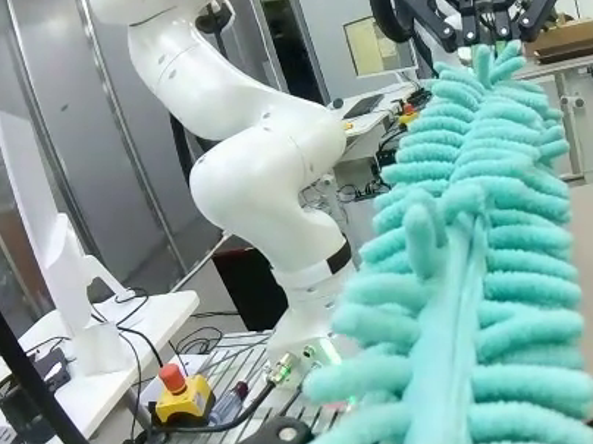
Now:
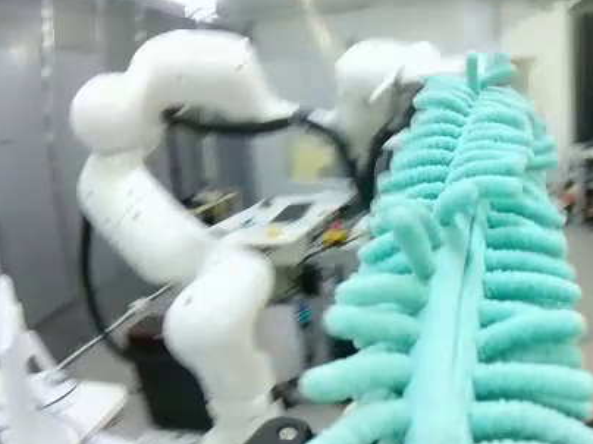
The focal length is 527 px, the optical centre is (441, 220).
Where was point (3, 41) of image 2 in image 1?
[39, 15]
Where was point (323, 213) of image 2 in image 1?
[395, 101]
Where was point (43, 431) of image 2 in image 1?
[108, 349]
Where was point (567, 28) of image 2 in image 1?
out of view
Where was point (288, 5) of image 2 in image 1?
out of view
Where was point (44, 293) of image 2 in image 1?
[130, 243]
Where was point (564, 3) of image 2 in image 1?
out of view
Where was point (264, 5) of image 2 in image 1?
out of view
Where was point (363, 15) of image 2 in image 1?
out of view
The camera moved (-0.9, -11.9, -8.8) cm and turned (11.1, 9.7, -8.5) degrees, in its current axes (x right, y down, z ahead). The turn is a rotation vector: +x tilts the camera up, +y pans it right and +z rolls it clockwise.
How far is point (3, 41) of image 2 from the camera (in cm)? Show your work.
In image 1: (39, 15)
Lens distortion: too large to triangulate
Depth by eye ≈ 215.2 cm
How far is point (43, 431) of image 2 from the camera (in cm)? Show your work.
In image 1: (108, 349)
Lens distortion: too large to triangulate
Depth by eye ≈ 67.5 cm
